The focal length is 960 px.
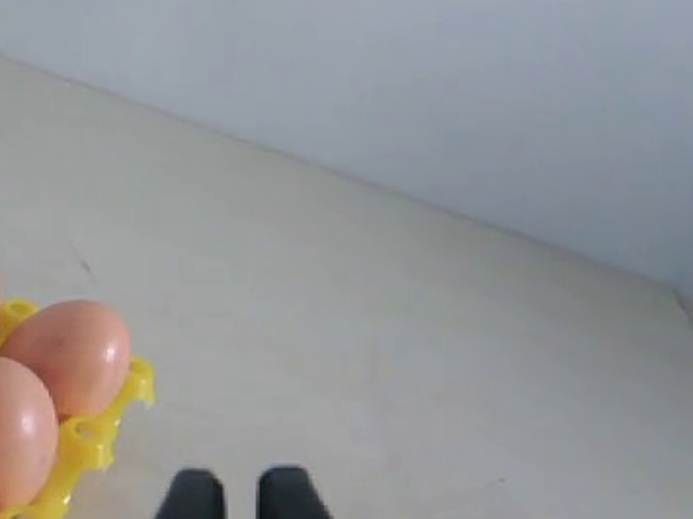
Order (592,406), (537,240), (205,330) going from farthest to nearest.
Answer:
(537,240), (592,406), (205,330)

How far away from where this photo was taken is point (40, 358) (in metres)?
0.329

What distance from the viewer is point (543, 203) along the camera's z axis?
0.711 metres

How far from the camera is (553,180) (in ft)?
2.299

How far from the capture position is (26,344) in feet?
1.094

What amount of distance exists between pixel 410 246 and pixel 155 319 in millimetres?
226

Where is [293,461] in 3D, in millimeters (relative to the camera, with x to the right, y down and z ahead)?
(-23, 89, 423)

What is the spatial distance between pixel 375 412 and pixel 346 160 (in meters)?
0.261

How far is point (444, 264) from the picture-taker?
0.642m

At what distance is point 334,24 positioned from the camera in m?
0.641

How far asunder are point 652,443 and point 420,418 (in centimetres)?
14.7

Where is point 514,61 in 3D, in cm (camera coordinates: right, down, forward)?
(11.0, -13.1, 65.5)

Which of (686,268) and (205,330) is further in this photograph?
(686,268)

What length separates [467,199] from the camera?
0.710 m

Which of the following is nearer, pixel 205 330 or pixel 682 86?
pixel 205 330

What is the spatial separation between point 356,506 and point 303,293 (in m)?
0.158

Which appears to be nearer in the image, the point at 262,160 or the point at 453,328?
the point at 453,328

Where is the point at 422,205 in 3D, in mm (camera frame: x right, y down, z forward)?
(55, -39, 707)

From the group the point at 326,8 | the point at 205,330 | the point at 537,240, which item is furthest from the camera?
the point at 537,240

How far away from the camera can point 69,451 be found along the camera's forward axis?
1.045 feet

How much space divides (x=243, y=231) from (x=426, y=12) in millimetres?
192

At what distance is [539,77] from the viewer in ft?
2.166

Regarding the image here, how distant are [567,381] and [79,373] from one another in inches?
13.03
